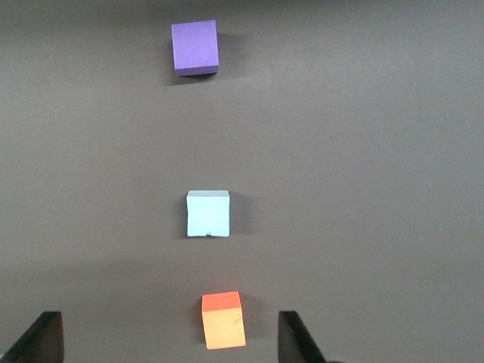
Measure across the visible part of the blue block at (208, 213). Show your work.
Actual size ≈ 6.2 cm
Edge pixels: (187, 213), (230, 213)
Size in the image = 230 - 187 = 43 px
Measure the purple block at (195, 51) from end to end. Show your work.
Actual size ≈ 7.1 cm
Edge pixels: (193, 22), (197, 75)
Size in the image = √((197 - 193)² + (75 - 22)²) = 53 px
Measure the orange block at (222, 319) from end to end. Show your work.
Actual size ≈ 8.5 cm
Edge pixels: (219, 292), (226, 348)
Size in the image = √((226 - 219)² + (348 - 292)²) = 56 px
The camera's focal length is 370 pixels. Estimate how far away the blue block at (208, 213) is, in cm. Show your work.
Distance from the camera = focal length × actual size / size in the image = 370 × 6.2 / 43 = 53.3 cm
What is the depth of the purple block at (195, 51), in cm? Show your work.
Distance from the camera = focal length × actual size / size in the image = 370 × 7.1 / 53 = 49.6 cm
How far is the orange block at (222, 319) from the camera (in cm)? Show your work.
Distance from the camera = focal length × actual size / size in the image = 370 × 8.5 / 56 = 56.2 cm
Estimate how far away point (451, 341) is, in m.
0.598
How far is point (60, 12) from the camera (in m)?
0.555
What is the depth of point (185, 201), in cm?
58.8
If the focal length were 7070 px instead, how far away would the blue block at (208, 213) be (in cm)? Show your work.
Distance from the camera = focal length × actual size / size in the image = 7070 × 6.2 / 43 = 1019.4 cm
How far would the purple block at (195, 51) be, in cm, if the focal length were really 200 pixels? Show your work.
Distance from the camera = focal length × actual size / size in the image = 200 × 7.1 / 53 = 26.8 cm
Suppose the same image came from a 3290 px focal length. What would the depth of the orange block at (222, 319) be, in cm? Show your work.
Distance from the camera = focal length × actual size / size in the image = 3290 × 8.5 / 56 = 499.4 cm
